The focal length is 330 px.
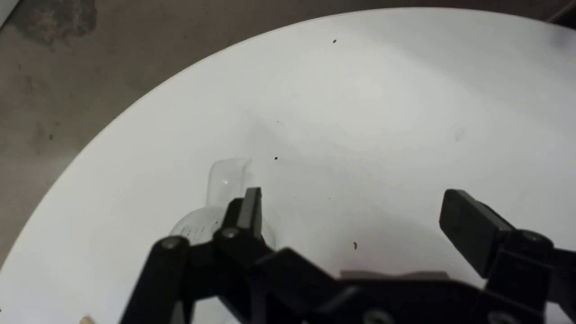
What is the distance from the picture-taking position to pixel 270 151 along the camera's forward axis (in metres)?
0.334

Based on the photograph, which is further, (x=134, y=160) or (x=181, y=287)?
(x=134, y=160)

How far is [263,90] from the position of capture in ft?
1.110

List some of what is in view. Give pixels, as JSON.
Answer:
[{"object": "jar", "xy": [198, 222]}]

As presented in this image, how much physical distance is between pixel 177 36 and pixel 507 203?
1069 millimetres

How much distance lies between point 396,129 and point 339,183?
0.250 feet

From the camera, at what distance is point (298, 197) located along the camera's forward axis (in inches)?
12.90

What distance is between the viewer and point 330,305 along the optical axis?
7.8 cm

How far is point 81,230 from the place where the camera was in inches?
13.88

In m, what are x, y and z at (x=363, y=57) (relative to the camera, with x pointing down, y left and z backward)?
(-0.104, -0.076, -0.329)

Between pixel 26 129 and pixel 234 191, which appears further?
pixel 26 129

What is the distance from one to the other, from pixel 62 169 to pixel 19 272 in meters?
0.898

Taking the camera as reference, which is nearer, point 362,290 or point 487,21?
point 362,290

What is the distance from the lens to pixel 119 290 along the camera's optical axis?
342 millimetres

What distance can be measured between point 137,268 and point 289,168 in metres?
0.189

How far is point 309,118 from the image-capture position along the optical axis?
331 millimetres

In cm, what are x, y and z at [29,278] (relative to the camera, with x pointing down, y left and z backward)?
(12.5, 27.7, -35.5)

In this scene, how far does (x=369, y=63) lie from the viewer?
0.328 metres
